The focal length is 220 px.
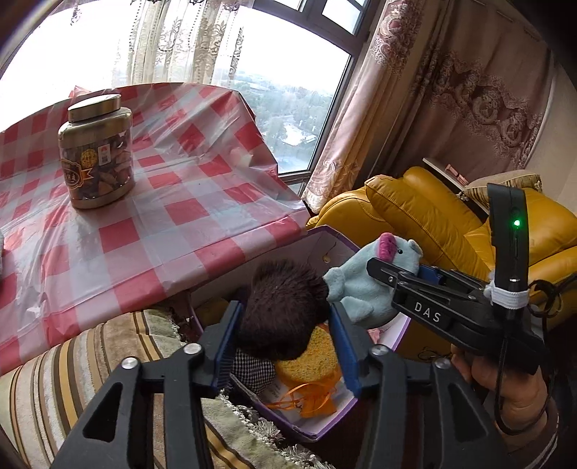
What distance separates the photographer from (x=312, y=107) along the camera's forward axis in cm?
124.5

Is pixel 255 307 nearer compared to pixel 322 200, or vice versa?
pixel 255 307

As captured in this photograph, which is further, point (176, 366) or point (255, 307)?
point (255, 307)

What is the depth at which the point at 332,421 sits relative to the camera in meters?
0.19

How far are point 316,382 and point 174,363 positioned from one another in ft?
0.69

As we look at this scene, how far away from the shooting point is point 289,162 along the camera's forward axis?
60.82 inches

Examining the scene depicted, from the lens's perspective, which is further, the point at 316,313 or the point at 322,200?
the point at 322,200

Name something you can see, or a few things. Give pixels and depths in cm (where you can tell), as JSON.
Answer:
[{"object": "dark brown fuzzy glove", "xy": [284, 306], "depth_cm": 10.3}, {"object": "purple box", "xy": [324, 428], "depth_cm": 18.6}, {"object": "red-checked table", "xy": [188, 213], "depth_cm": 31.0}, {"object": "striped cushion", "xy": [72, 368]}, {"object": "yellow sponge", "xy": [311, 364], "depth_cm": 24.5}]

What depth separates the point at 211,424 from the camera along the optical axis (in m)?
0.10

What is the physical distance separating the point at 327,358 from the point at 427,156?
1723mm

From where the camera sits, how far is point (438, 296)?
11.9 centimetres

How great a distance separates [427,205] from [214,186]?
563 millimetres

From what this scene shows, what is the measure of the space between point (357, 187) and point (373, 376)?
5.323ft

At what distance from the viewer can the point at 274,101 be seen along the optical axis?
1.04 m

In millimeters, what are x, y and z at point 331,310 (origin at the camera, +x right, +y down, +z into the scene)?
(24, 31, 108)

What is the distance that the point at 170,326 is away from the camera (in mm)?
196

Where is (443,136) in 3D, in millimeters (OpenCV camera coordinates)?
(1174, -830, 1174)

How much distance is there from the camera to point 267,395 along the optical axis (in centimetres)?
25.8
